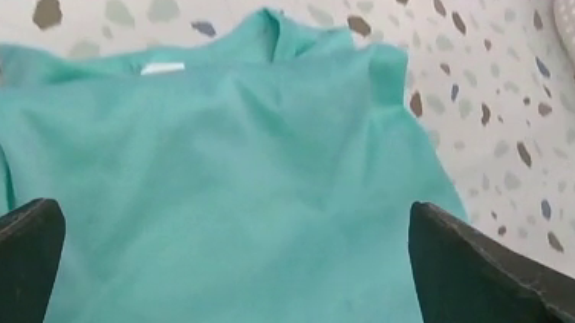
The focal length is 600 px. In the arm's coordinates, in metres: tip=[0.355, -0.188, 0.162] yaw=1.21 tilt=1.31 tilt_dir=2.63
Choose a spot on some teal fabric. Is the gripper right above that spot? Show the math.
Teal fabric: pixel (234, 309)
Where the gripper would land: (99, 287)
Offset right in the picture ≈ 0.063 m
Offset up in the picture ≈ -0.006 m
Picture right, in the arm's axes = (cos(yaw), sin(yaw)) = (cos(1.21), sin(1.21)) = (0.353, 0.936)
Picture up, in the arm's axes = (-sin(yaw), cos(yaw)) = (-0.936, 0.353)
Move = offset right · picture right + offset up · picture up = 0.063 · (0.353, 0.936) + (-0.006) · (-0.936, 0.353) = (0.028, 0.057) m
Goal = tip + move = (0.355, -0.188) + (0.028, 0.057) = (0.383, -0.131) m
Length of the move = √(0.028² + 0.057²) = 0.064 m
Lined up (within 0.02 m)? 0.064 ≥ 0.02, so no
